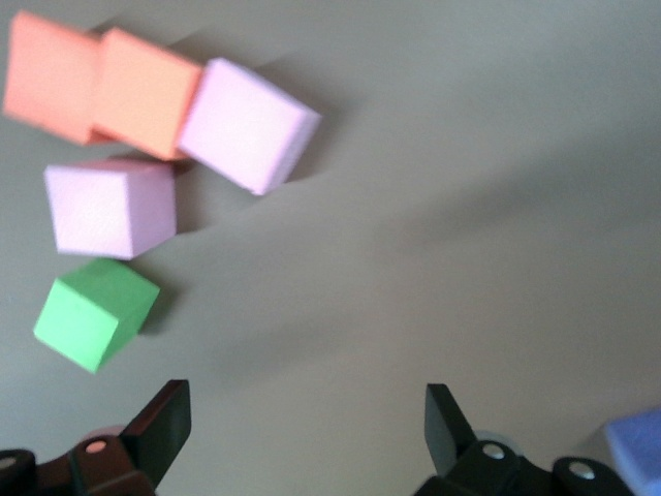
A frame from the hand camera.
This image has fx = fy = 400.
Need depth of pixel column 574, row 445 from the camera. 35.9 cm
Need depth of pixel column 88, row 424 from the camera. 42.4 cm
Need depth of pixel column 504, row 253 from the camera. 31.4 cm
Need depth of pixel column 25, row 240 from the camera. 36.5 cm
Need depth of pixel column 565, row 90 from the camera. 27.4 cm
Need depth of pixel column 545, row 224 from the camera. 30.3 cm
